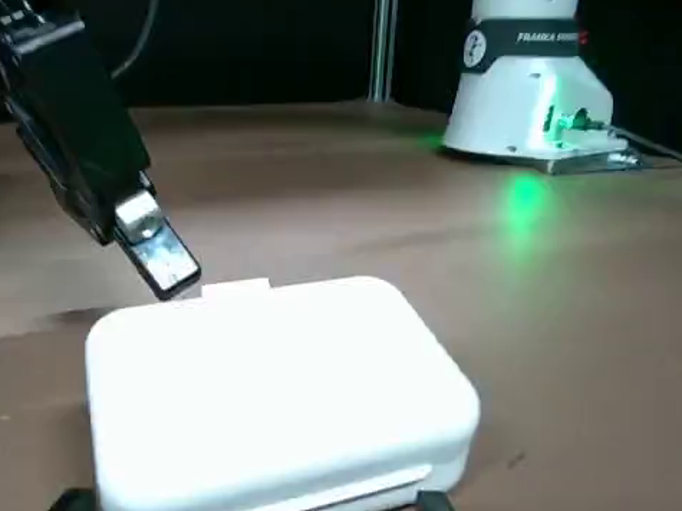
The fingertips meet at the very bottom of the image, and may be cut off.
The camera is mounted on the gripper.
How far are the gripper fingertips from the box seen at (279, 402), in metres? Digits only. 0.028
